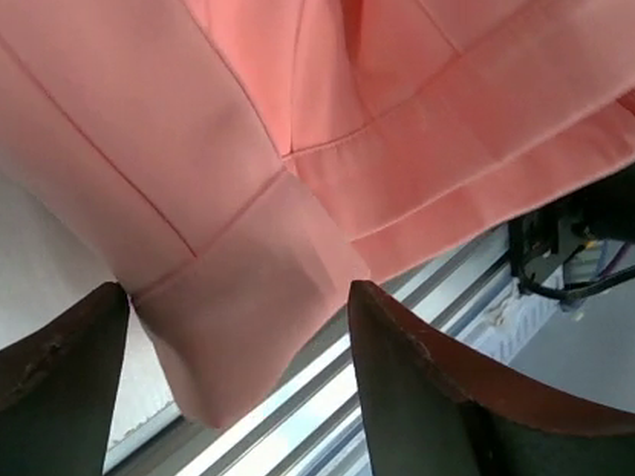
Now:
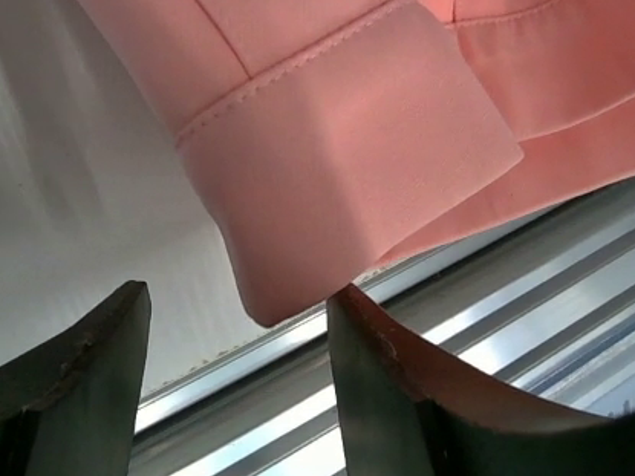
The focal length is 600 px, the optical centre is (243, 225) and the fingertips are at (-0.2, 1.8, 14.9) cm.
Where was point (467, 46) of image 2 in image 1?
[303, 171]
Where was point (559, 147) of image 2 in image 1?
[377, 242]
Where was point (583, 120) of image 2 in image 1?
[392, 222]
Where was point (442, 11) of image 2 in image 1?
[284, 147]
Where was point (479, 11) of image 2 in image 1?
[310, 142]
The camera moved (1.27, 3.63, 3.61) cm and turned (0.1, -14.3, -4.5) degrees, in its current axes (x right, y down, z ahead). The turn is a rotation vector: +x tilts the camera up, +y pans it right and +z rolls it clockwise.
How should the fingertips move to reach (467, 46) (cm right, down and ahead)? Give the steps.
Same point in image 1: (303, 171)
Lens distortion: small
Corrected for the turn = (303, 171) rotated by (-0.1, 14.3, 4.5) degrees = (466, 180)
Shift in y = 180 − 46 = 134 px
Pixels from centre = 180 − 225 = -45 px
Depth = (focal length × move down − pixels from centre × move ahead) / shift = (600 × 3.63 − (-45) × 3.61) / 134 = (2178 − (-162.45)) / 134 = 2340.45 / 134 = 17.5 cm
Right of the camera = (x − centre x) × depth / focal length = (467 − 243) × 17.5 / 600 = 6.5 cm
Down from the camera = (y − centre y) × depth / focal length = (46 − 225) × 17.5 / 600 = -5.2 cm
Offset = (right, down, depth) − fingertips = (6.5, -5.2, 17.5) − (-0.2, 1.8, 14.9) = (6.7, -7.0, 2.6) cm
Between the fingers? no
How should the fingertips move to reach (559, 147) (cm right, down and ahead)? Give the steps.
Same point in image 1: (377, 242)
Lens distortion: small
Corrected for the turn = (377, 242) rotated by (-0.1, 14.3, 4.5) degrees = (545, 262)
Shift in y = 262 − 147 = 115 px
Pixels from centre = 262 − 225 = 37 px
Depth = (focal length × move down − pixels from centre × move ahead) / shift = (600 × 3.63 − 37 × 3.61) / 115 = (2178 − 133.57) / 115 = 2044.43 / 115 = 17.8 cm
Right of the camera = (x − centre x) × depth / focal length = (559 − 243) × 17.8 / 600 = 9.4 cm
Down from the camera = (y − centre y) × depth / focal length = (147 − 225) × 17.8 / 600 = -2.3 cm
Offset = (right, down, depth) − fingertips = (9.4, -2.3, 17.8) − (-0.2, 1.8, 14.9) = (9.6, -4.1, 2.9) cm
Between the fingers? no
